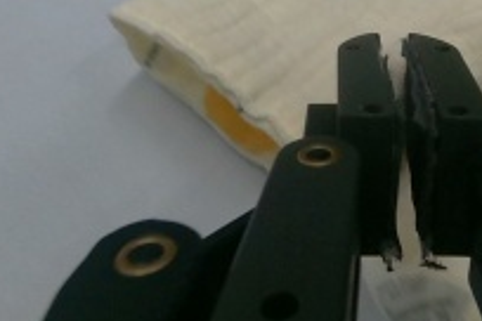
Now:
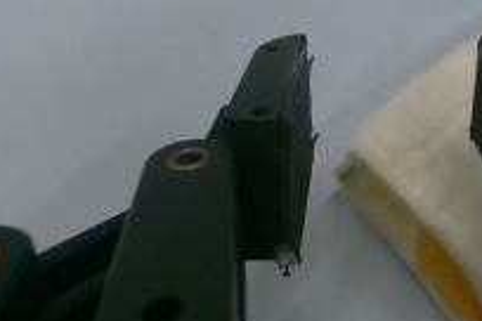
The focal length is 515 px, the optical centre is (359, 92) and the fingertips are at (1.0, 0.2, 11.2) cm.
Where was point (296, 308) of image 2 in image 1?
[112, 162]
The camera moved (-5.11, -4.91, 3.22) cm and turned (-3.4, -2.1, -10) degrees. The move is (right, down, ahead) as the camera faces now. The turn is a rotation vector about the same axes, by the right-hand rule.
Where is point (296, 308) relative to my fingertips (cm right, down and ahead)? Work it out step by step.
Match in image 1: (112, 162)
Lens distortion: small
Without the rotation = (112, 162) rotated by (3.4, 2.1, 10) degrees = (130, 89)
Shift in y = 89 - 308 = -219 px
Pixels from centre = 89 - 92 = -3 px
Depth = (focal length * move down - pixels from centre * move ahead) / shift = (515 * (-4.91) - (-3) * 3.22) / (-219) = (-2528.65 - (-9.66)) / (-219) = -2518.99 / (-219) = 11.5 cm
Right of the camera = (x - centre x) * depth / focal length = (296 - 359) * 11.5 / 515 = -1.4 cm
Down from the camera = (y - centre y) * depth / focal length = (308 - 92) * 11.5 / 515 = 4.8 cm
From the fingertips = (right, down, depth) - fingertips = (-1.4, 4.8, 11.5) - (1.0, 0.2, 11.2) = (-2.4, 4.6, 0.3) cm
Would closing now pinch that exact spot? no
